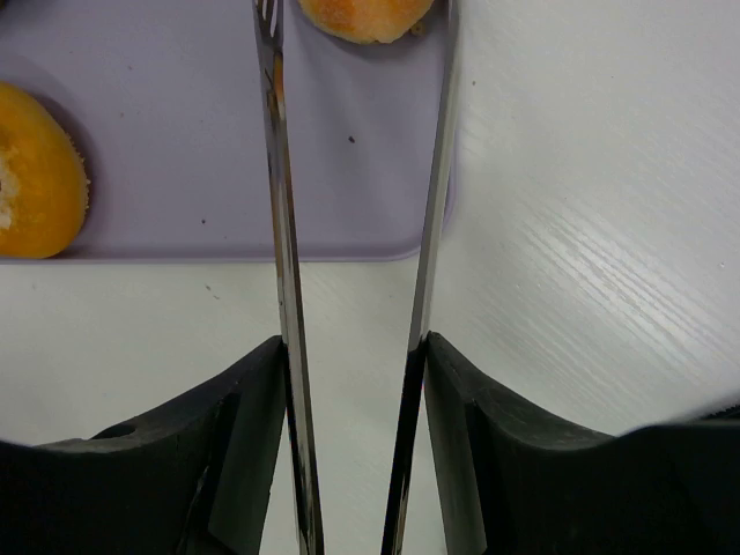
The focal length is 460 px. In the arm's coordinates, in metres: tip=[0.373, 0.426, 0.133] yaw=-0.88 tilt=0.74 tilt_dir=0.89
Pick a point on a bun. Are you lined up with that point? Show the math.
Bun: at (42, 172)
Going straight down, the gripper lands at: (395, 289)
Offset right in the image ≈ -0.172 m
Offset up in the image ≈ 0.063 m
Image right, in the arm's axes = (cos(yaw), sin(yaw)) = (cos(-0.88), sin(-0.88)) = (0.637, -0.771)
Image up, in the arm's axes = (-sin(yaw), cos(yaw)) = (0.771, 0.637)
Move = offset right × image right + offset up × image up = -0.172 × (0.637, -0.771) + 0.063 × (0.771, 0.637) = (-0.061, 0.173) m
Target = tip + move = (0.373, 0.426) + (-0.061, 0.173) = (0.312, 0.599) m
Length of the move = √((-0.061)² + 0.173²) = 0.183 m
Lined up (within 0.02 m)? 0.183 ≥ 0.02, so no
